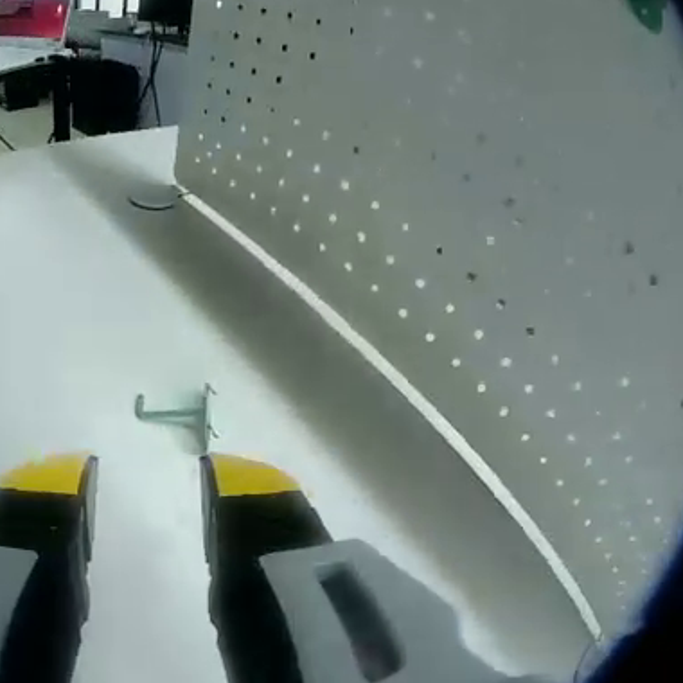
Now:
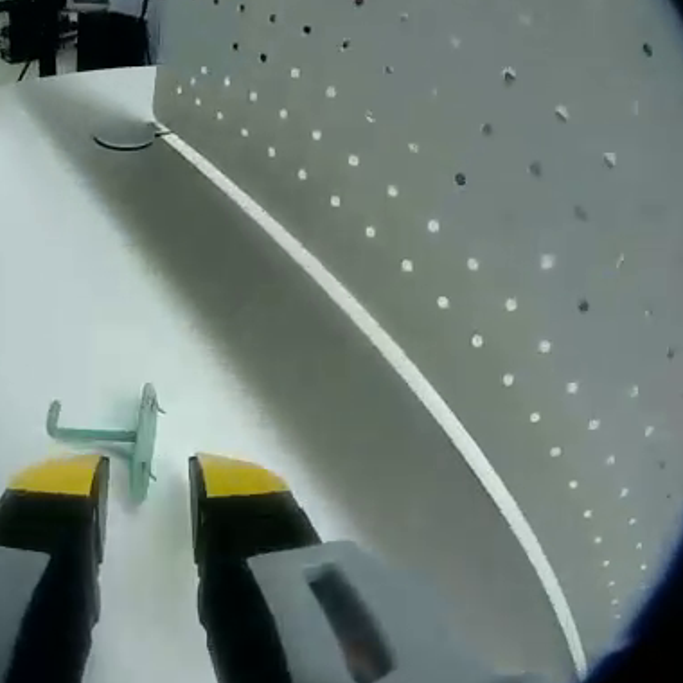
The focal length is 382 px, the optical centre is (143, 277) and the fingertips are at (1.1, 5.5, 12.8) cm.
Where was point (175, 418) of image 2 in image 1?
[224, 404]
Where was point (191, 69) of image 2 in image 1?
[208, 143]
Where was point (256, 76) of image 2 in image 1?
[262, 151]
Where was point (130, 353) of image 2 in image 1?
[182, 364]
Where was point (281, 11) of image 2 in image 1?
[286, 75]
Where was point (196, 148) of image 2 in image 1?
[213, 207]
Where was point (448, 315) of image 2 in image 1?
[436, 345]
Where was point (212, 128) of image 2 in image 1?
[227, 193]
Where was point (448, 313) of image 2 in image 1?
[435, 344]
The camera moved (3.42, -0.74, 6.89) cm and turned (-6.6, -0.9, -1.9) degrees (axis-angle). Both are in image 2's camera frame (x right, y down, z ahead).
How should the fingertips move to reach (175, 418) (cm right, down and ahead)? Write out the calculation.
In image 1: (224, 404)
Lens distortion: small
Corrected for the turn = (224, 404) rotated by (6.6, 0.9, 1.9) degrees = (224, 360)
Shift in y = 360 - 418 = -58 px
Pixels from centre = 360 - 277 = 83 px
Depth = (focal length * move down - pixels from centre * move ahead) / shift = (382 * (-0.74) - 83 * 6.89) / (-58) = (-282.68 - 571.87) / (-58) = -854.55 / (-58) = 14.7 cm
Right of the camera ≈ 1.3 cm
Down from the camera ≈ 5.7 cm
Offset = (right, down, depth) - fingertips = (1.3, 5.7, 14.7) - (1.1, 5.5, 12.8) = (0.2, 0.2, 1.9) cm
Between the fingers? no
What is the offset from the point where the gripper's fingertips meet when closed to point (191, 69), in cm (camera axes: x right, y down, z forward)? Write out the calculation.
In image 1: (208, 143)
Lens distortion: noticeable, but triangulation still works here
Corrected for the turn = (208, 143) rotated by (6.6, 0.9, 1.9) degrees = (223, 93)
Shift in x = 223 - 191 = 32 px
Pixels from centre = 223 - 143 = 80 px
Depth = (focal length * move right - pixels from centre * move ahead) / shift = (382 * 3.42 - 80 * 6.89) / 32 = (1306.44 - 551.2) / 32 = 755.24 / 32 = 23.6 cm
Right of the camera ≈ 3.4 cm
Down from the camera ≈ -14.5 cm
Offset = (right, down, depth) - fingertips = (3.4, -14.5, 23.6) - (1.1, 5.5, 12.8) = (2.3, -20.0, 10.8) cm
Between the fingers? no
